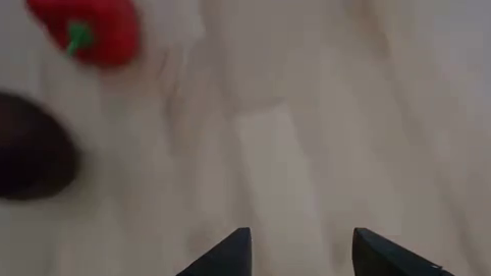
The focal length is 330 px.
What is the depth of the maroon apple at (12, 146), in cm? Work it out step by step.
Actual size ≈ 6.2 cm
Endpoints: (12, 94), (12, 200)
Size in pixels = 200 - 94 = 106 px
Depth = focal length × actual size / size in pixels = 330 × 6.2 / 106 = 19.3 cm
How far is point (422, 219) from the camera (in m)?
0.223
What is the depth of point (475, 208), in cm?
22.3
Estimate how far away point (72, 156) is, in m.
0.221
